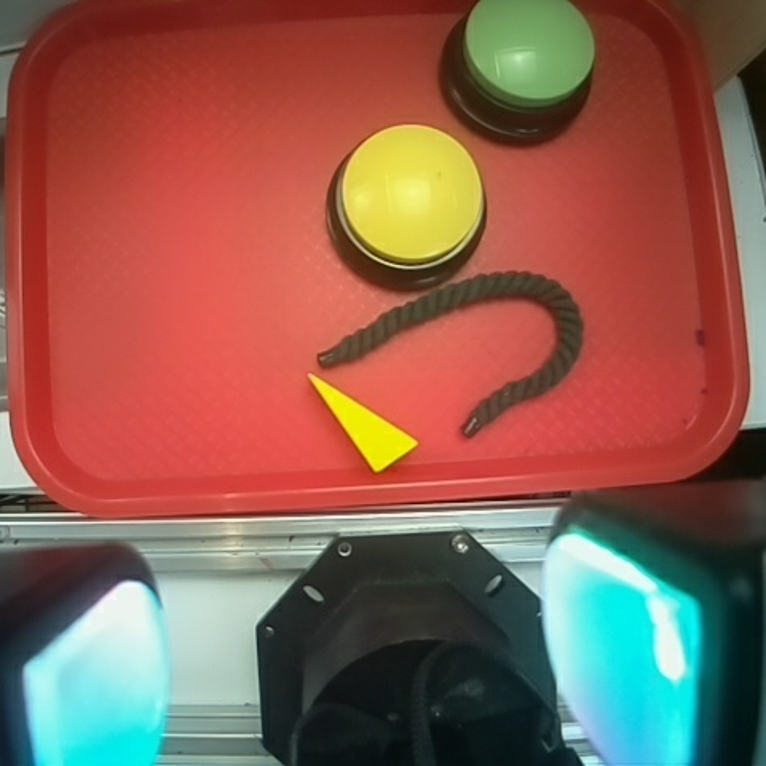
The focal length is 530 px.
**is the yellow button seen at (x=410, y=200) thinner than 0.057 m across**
no

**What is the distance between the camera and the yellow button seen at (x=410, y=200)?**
267 mm or so.

